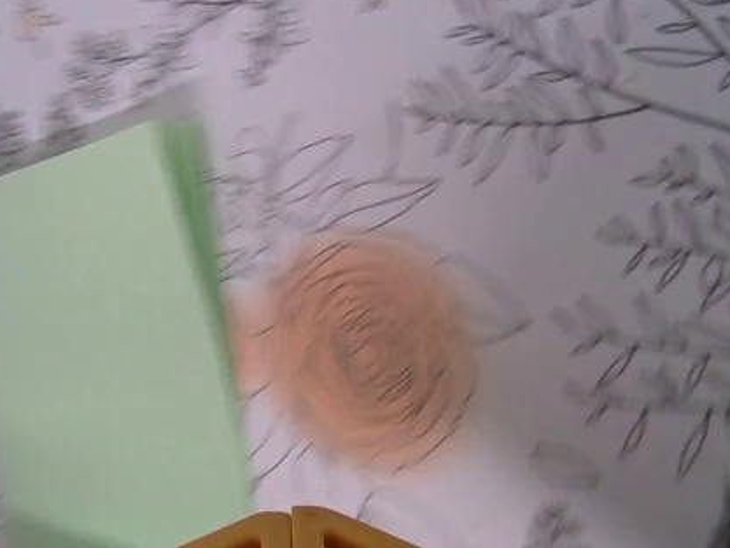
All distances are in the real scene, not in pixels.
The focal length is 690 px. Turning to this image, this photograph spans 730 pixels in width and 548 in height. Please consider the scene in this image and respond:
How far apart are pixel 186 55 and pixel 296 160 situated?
0.034 m

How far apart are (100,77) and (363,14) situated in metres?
0.067

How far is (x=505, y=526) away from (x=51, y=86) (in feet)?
0.443

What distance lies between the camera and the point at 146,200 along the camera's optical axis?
142 mm

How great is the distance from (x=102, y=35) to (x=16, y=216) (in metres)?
0.055

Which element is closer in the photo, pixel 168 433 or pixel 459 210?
pixel 459 210

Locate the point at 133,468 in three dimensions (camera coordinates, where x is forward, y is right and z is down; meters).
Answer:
(0.153, -0.053, 0.045)

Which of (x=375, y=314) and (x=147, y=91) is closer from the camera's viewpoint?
(x=375, y=314)

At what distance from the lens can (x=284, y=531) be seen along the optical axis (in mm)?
82

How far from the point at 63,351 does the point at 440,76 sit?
4.41 inches

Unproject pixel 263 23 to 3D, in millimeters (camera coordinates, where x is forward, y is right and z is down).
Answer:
(121, -18, -44)

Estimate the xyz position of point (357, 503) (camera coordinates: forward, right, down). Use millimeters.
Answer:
(120, -1, 40)

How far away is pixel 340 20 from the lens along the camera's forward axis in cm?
11.3

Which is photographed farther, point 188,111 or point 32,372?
point 32,372

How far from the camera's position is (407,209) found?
0.110 m

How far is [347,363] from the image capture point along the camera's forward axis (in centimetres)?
11.8

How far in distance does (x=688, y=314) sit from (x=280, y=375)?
0.223 feet

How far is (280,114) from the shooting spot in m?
0.121

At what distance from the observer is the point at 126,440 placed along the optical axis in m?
0.153

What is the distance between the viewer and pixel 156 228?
0.461 ft

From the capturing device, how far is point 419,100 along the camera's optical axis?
0.107 metres

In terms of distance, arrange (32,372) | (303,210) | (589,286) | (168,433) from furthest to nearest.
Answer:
1. (32,372)
2. (168,433)
3. (303,210)
4. (589,286)

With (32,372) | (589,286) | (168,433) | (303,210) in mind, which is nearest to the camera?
(589,286)
